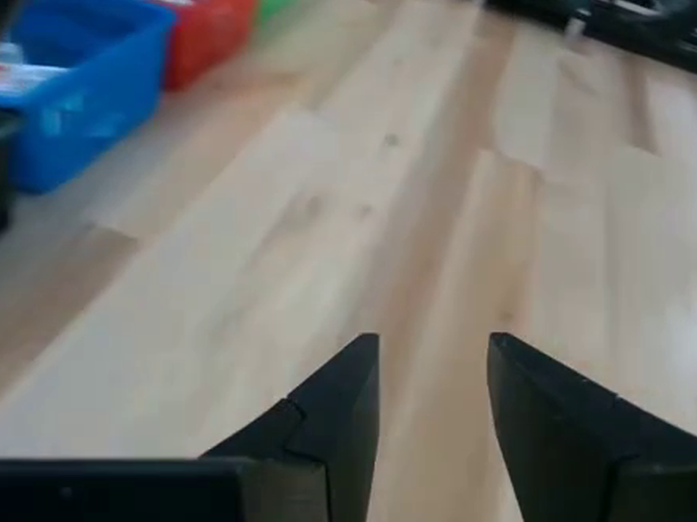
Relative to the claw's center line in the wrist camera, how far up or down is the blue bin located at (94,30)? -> up: 8.4 cm
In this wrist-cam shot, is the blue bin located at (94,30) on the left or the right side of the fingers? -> left
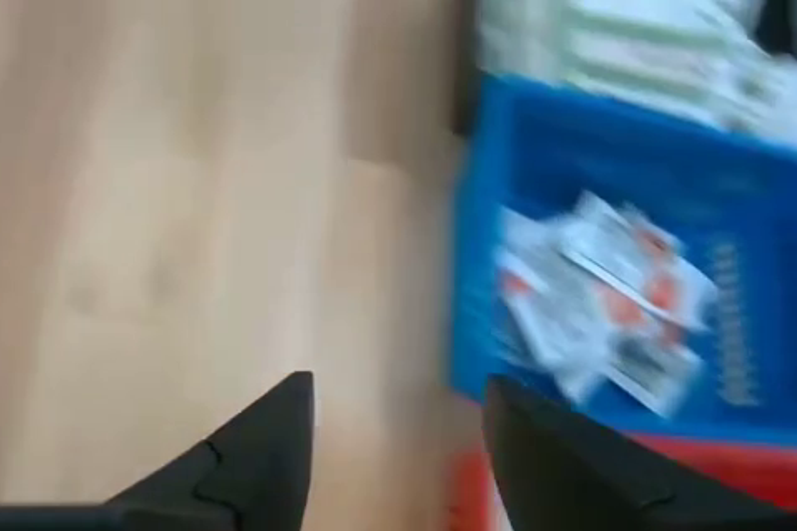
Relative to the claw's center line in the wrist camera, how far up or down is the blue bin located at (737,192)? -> up: 2.0 cm
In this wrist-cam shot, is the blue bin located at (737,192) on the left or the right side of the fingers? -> right
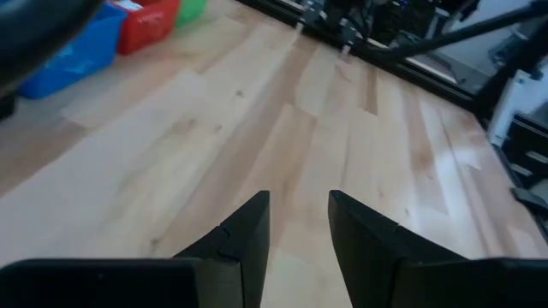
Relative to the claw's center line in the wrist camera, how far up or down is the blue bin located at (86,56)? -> up: 5.6 cm
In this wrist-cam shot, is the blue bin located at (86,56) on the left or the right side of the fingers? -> left
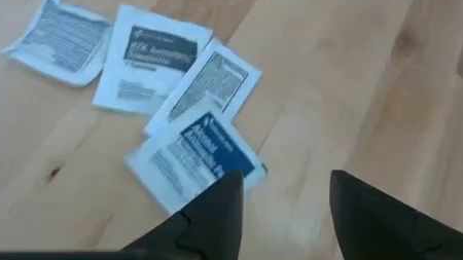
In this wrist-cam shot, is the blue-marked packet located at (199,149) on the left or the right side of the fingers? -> left
